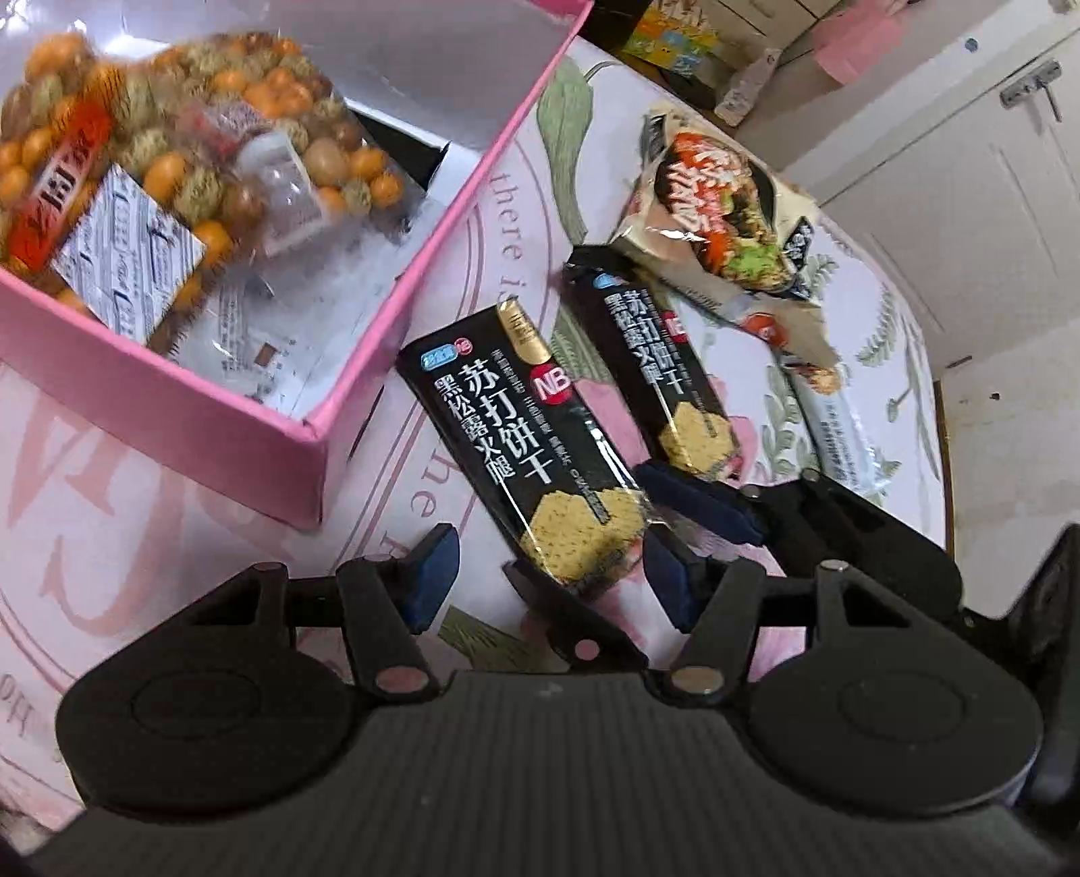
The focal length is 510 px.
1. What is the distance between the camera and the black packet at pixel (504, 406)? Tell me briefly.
Somewhere near 17.7 cm.
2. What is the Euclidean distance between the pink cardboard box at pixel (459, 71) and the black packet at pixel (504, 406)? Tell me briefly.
~15.8 cm
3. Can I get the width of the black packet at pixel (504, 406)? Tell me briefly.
About 5.0 cm, judging by the image.
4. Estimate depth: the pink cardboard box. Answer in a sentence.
It's about 19.0 cm away.
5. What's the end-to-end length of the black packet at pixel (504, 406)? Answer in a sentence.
It comes to about 11.0 cm.
